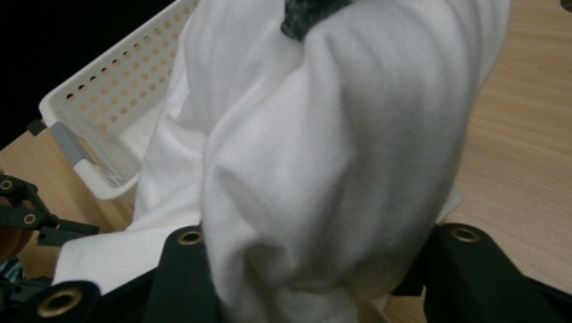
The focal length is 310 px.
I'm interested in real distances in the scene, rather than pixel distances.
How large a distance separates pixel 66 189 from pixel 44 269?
0.309ft

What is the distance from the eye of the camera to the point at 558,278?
17.4cm

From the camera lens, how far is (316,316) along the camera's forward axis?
0.068 m

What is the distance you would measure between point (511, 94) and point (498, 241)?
132 mm

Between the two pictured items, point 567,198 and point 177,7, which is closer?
point 567,198

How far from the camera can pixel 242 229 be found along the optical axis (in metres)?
0.057

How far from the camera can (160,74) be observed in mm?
383

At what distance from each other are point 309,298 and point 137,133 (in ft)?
1.190

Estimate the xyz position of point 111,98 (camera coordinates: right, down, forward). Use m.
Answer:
(-0.204, -0.073, 0.356)

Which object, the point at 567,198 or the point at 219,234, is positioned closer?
the point at 219,234

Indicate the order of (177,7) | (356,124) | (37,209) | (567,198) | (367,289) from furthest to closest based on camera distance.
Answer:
(177,7), (567,198), (37,209), (367,289), (356,124)

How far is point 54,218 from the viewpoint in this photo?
16.8 cm

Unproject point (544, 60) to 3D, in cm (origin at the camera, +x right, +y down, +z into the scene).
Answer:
(22.0, -8.6, 26.6)

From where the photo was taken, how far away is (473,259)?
65 mm

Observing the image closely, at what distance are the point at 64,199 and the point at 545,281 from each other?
1.394 ft

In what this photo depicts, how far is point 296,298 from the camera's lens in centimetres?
6.7

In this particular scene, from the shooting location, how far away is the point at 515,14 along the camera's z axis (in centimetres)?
30.7

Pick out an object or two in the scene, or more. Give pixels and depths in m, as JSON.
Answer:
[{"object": "basket", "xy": [114, 113], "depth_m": 0.365}, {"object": "garment", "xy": [322, 168], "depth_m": 0.052}]
